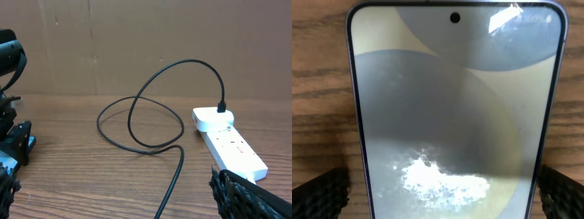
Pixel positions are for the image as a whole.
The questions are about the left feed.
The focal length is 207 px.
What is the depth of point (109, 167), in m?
0.359
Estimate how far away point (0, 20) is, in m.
0.604
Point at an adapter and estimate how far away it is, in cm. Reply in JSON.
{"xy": [213, 119], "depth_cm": 38.7}
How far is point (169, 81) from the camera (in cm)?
59.6
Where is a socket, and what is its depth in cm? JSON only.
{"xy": [233, 148], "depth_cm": 34.7}
